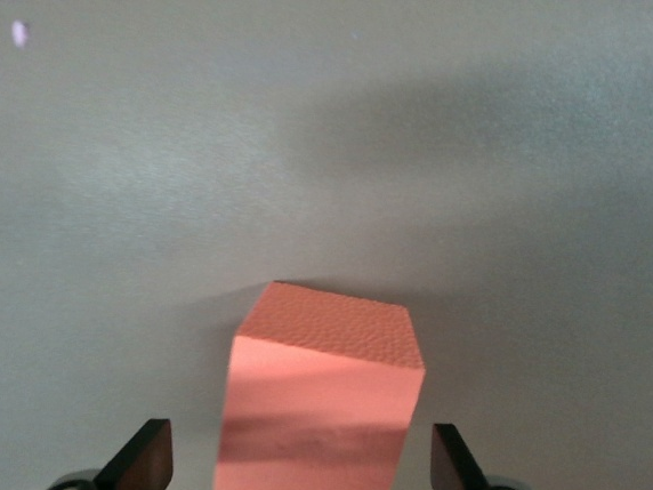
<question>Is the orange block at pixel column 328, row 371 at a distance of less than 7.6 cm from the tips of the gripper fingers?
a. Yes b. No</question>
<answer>a. Yes</answer>
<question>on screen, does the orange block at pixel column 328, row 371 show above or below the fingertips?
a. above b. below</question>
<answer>a. above</answer>
